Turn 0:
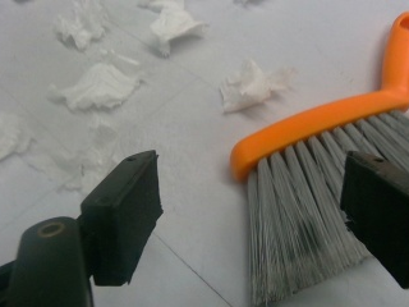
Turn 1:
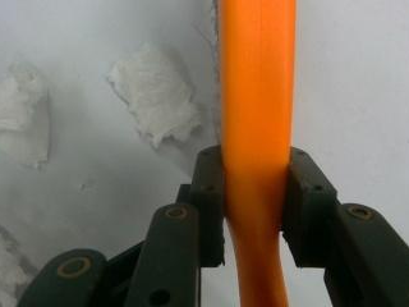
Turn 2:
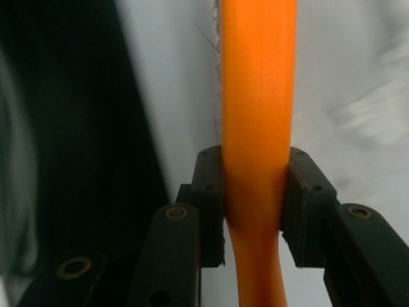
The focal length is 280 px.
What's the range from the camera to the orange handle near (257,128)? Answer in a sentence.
The orange handle near (257,128) appears at a camera distance of 8 cm.

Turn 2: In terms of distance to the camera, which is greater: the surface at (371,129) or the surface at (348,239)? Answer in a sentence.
When the surface at (371,129) and the surface at (348,239) are compared by camera distance, the farther is the surface at (371,129).

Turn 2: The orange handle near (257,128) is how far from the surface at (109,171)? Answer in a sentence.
The real-world distance between the surface at (109,171) and the orange handle near (257,128) is approximately 16 cm.

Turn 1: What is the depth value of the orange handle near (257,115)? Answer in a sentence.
The orange handle near (257,115) lies at roughly 8 cm from the camera.

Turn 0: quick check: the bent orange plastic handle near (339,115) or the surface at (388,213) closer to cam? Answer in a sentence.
Out of the bent orange plastic handle near (339,115) and the surface at (388,213), closest to the camera is the surface at (388,213).

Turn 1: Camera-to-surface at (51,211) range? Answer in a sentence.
The z-distance from the camera to the surface at (51,211) is 15 cm.

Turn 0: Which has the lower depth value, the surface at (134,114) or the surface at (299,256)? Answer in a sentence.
Comparing how far the surface at (134,114) and the surface at (299,256) are from the camera, the nearer is the surface at (299,256).

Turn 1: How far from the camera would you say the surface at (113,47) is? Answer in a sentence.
The surface at (113,47) has a depth from the camera of 15 cm.

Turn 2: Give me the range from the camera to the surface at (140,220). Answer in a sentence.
In camera coordinates, the surface at (140,220) has a depth of 21 cm.

